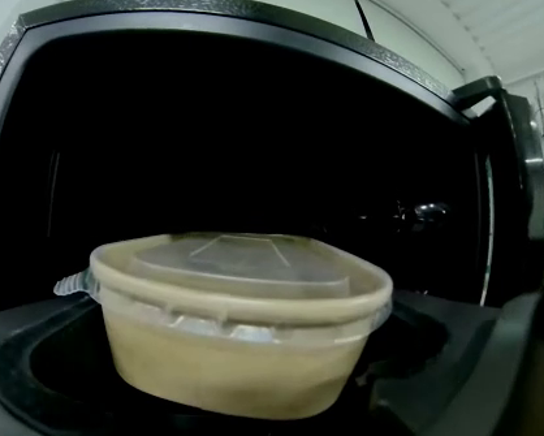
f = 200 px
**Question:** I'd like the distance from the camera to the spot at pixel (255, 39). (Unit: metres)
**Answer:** roughly 0.065m

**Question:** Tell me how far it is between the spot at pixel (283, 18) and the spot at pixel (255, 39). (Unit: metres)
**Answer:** roughly 0.023m

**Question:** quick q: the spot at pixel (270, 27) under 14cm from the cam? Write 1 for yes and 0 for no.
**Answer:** 1

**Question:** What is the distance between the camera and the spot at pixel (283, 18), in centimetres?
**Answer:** roughly 6.8cm

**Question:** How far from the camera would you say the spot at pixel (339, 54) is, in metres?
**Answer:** roughly 0.079m

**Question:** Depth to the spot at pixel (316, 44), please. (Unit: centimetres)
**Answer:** roughly 7.5cm

